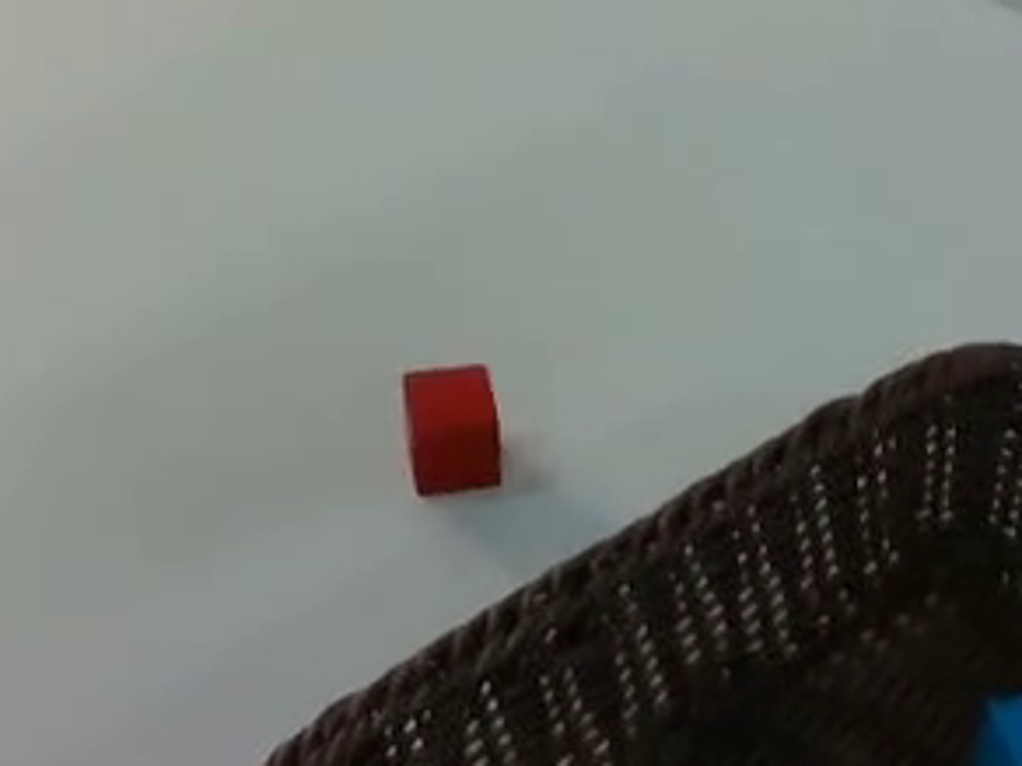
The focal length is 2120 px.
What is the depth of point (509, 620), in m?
0.558
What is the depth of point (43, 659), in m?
0.644
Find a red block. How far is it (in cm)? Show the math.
Location: (449, 403)
Edge pixels: (446, 368), (460, 490)
Span in pixels = sqrt((460 - 446)^2 + (490 - 368)^2) = 123 px
True span ≈ 4.0 cm
Depth = focal length * true span / span in pixels = 2120 * 4.0 / 123 = 68.9 cm
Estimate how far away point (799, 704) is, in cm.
61.3
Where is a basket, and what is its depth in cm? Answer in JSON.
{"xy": [761, 669], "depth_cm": 61.5}
